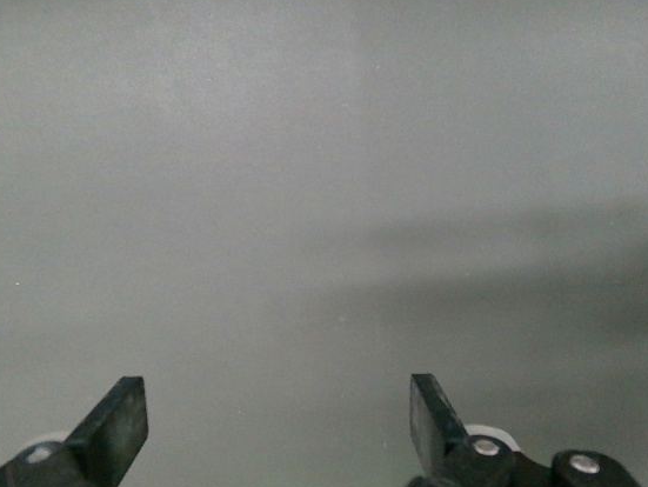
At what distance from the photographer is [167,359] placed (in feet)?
1.862

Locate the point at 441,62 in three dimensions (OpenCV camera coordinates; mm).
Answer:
(125, -193, 484)

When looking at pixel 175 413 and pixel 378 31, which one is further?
pixel 175 413

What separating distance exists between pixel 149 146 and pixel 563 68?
458mm

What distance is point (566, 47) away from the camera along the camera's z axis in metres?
0.481

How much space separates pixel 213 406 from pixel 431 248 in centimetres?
33.9

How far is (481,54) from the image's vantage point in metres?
0.482

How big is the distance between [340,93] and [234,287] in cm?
25.5

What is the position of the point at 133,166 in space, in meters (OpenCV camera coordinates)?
(-0.217, -0.088, 0.508)

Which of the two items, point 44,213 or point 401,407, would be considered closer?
point 44,213

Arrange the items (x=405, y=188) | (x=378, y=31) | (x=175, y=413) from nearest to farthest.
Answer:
(x=378, y=31)
(x=405, y=188)
(x=175, y=413)

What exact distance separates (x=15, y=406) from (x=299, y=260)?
0.424m

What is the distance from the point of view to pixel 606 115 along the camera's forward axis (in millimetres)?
499

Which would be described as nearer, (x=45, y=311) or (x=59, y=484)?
(x=59, y=484)

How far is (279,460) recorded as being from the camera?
605 mm

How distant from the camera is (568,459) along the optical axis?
0.102m

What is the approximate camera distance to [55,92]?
1.598ft

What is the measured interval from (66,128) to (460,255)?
47.2 centimetres

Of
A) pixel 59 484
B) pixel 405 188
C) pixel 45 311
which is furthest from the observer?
pixel 45 311

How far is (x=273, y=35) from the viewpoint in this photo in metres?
0.475

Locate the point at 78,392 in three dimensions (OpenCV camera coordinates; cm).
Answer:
(-31.8, 19.2, 57.9)

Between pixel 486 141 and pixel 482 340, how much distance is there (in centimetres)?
23.8

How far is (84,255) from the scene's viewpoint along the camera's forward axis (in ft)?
1.750
